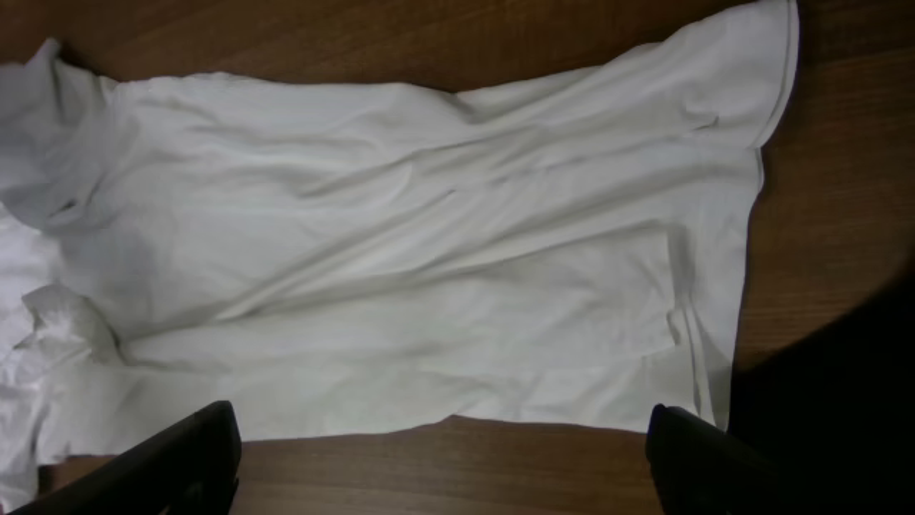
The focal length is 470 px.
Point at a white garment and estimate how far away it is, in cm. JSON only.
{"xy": [386, 256], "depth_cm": 31.2}
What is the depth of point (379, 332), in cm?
31.8
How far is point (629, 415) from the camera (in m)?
0.267
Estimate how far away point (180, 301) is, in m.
0.377
